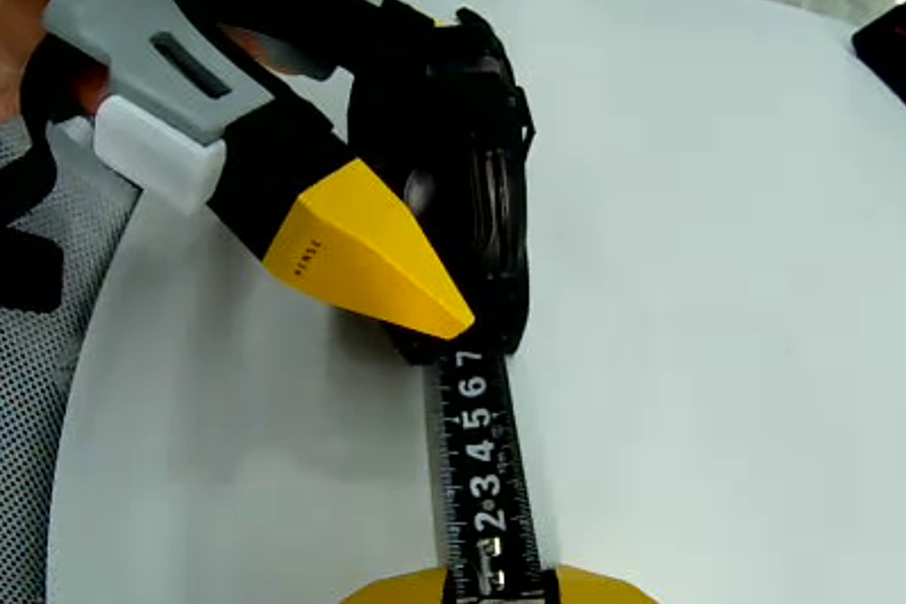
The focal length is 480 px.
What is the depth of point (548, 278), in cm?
17.9
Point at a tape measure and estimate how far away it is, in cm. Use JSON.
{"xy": [491, 557], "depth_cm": 10.9}
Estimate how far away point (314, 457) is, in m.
0.149
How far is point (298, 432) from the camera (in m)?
0.153
